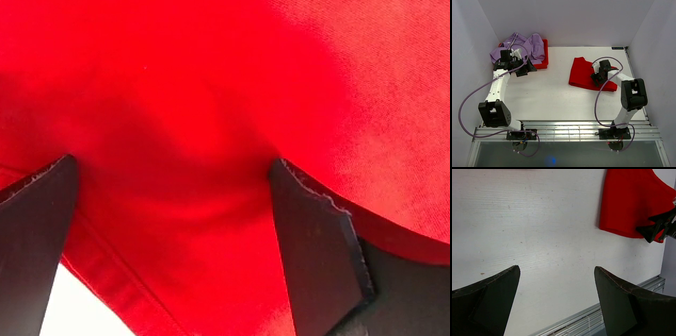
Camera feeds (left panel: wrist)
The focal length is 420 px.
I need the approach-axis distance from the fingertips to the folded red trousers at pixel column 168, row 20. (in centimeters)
2.9
